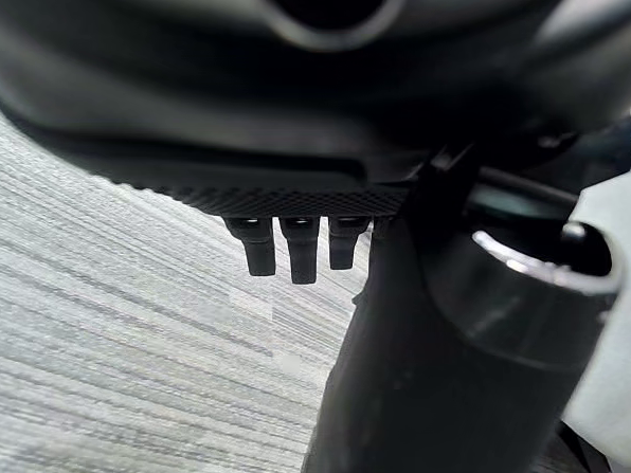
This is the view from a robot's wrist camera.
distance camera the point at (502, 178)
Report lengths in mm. Estimated at 57 millimeters.
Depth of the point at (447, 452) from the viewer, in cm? 5.9 centimeters.
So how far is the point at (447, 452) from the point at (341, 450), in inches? Approximately 0.9 inches.
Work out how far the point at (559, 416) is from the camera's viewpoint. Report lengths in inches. It's roughly 2.2 inches from the lens.
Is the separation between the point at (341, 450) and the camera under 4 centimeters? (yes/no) no
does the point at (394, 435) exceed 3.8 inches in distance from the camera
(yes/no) no
